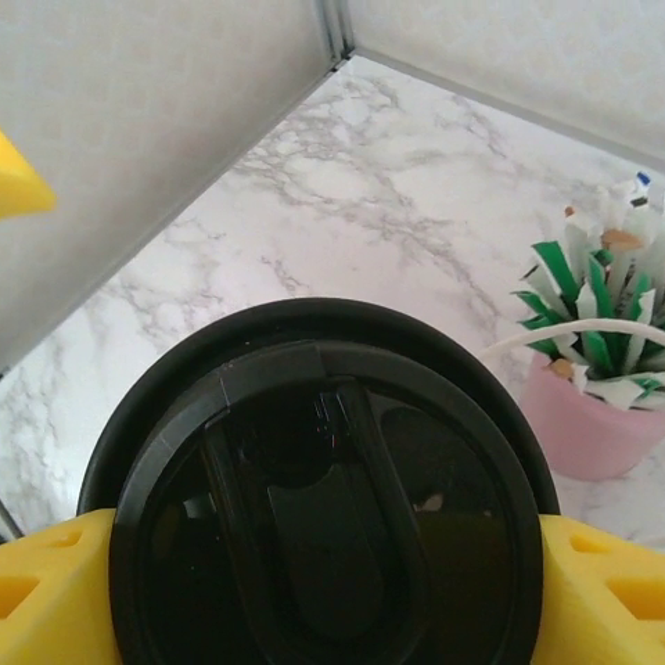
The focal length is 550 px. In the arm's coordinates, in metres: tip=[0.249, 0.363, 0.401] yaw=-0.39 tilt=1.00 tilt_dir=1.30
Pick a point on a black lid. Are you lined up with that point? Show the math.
Black lid: at (324, 499)
Spot straight below the gripper: (325, 544)
Gap right in the image ≈ 0.002 m
Gap up in the image ≈ 0.005 m
Image right, in the arm's axes = (cos(yaw), sin(yaw)) = (cos(-0.39), sin(-0.39)) = (0.925, -0.380)
Image up, in the arm's axes = (-sin(yaw), cos(yaw)) = (0.380, 0.925)
Move = gap right × image right + gap up × image up = 0.002 × (0.925, -0.380) + 0.005 × (0.380, 0.925) = (0.004, 0.004) m
New position = tip + move = (0.249, 0.363) + (0.004, 0.004) = (0.253, 0.367) m
Distance to move = √(0.004² + 0.004²) = 0.006 m
Lined up (within 0.02 m)? 0.006 < 0.02, so yes
